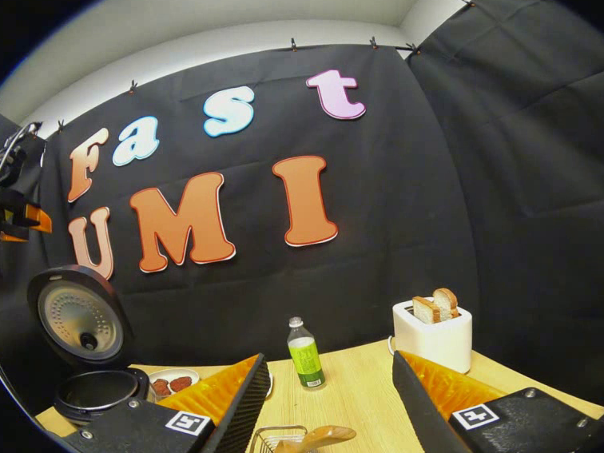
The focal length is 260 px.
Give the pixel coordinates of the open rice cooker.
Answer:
(95,388)

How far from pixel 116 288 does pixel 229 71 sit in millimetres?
1045

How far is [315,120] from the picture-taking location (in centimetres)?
80.9

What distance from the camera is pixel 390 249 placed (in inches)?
30.14

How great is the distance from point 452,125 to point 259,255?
2.838 feet

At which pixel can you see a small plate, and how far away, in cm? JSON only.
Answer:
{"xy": [171, 383], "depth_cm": 55.1}

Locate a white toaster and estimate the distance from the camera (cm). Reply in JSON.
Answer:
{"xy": [435, 337], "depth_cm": 36.7}

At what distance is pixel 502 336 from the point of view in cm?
57.7

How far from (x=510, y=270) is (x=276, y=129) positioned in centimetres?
91.6

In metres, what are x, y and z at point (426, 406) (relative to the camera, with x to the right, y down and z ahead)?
(0.050, 0.084, 0.071)

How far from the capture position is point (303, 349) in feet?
1.59

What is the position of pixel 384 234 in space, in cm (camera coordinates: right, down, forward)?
(25.8, 2.7, 77.0)

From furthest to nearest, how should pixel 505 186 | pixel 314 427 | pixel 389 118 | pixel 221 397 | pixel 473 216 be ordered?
pixel 389 118, pixel 473 216, pixel 505 186, pixel 314 427, pixel 221 397

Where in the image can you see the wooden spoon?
(311, 441)

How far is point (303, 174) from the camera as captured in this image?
30.92 inches

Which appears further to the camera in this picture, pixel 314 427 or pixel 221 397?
pixel 314 427

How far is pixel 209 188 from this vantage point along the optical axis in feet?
2.54

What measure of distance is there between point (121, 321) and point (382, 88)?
3.750 feet

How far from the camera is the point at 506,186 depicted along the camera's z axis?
59.3cm

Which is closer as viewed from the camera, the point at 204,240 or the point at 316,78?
the point at 204,240

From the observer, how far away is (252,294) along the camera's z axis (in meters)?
0.75

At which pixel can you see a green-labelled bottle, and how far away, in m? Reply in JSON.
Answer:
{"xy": [305, 359], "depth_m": 0.482}
